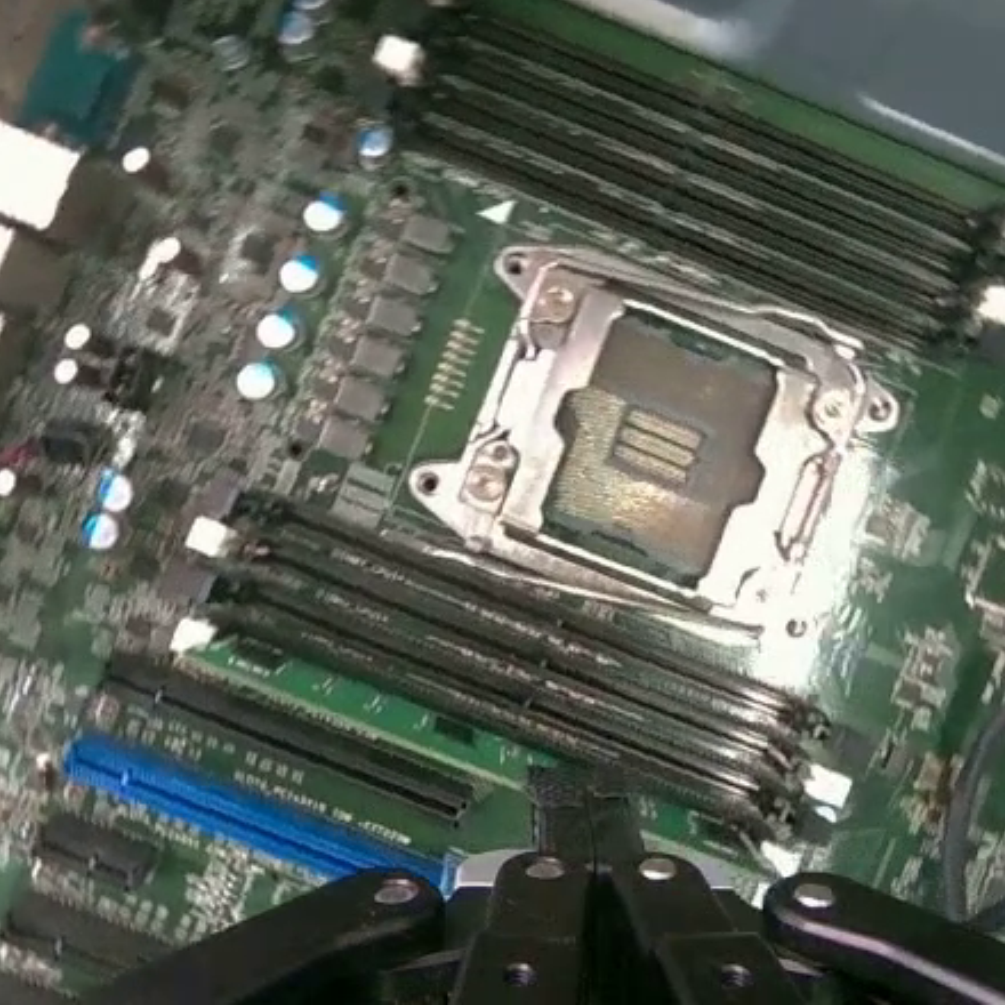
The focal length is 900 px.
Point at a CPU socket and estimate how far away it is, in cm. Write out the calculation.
Location: (663, 432)
Endpoints: (492, 379), (828, 503)
Span in pixels = √((828 − 492)² + (503 − 379)²) = 358 px
Real span ≈ 8.5 cm
Depth = focal length × real span ÷ span in pixels = 900 × 8.5 ÷ 358 = 21.4 cm
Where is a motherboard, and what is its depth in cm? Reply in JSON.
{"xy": [517, 398], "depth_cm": 21.2}
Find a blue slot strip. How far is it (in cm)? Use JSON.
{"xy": [135, 775], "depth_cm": 20.4}
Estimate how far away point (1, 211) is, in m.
0.18
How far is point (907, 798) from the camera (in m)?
0.22
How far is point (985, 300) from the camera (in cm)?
20.4
